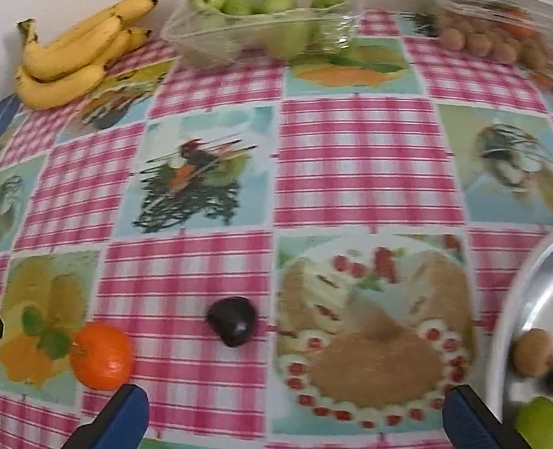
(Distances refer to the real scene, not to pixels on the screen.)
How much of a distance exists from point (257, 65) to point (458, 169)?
0.20 meters

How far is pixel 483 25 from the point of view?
291 millimetres

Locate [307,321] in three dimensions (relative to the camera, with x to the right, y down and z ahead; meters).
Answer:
(0.017, 0.052, 0.181)

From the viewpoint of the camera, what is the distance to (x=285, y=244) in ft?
0.68

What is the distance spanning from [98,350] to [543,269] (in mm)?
246

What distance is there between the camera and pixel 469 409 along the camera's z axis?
77 mm

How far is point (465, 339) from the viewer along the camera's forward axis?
161mm

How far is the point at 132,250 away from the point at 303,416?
15.5cm

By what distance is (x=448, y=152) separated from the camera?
0.23 m

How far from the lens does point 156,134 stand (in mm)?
283

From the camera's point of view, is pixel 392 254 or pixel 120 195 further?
pixel 120 195

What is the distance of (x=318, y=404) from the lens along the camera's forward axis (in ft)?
0.52

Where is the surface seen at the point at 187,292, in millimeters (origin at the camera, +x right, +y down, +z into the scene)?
(-54, 40, 202)

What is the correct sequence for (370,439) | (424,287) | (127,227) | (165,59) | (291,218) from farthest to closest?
(165,59), (127,227), (291,218), (424,287), (370,439)

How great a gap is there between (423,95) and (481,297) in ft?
0.57

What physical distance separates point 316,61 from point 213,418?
0.30 metres

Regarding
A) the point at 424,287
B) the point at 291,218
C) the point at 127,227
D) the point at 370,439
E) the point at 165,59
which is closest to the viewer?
the point at 370,439

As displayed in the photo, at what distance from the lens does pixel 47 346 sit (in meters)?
0.20

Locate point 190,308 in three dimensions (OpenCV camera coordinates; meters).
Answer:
(-0.051, 0.048, 0.196)

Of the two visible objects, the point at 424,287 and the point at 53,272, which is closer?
the point at 424,287

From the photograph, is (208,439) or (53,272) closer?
(208,439)

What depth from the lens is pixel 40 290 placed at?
0.738ft

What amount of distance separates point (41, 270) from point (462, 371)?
11.95 inches
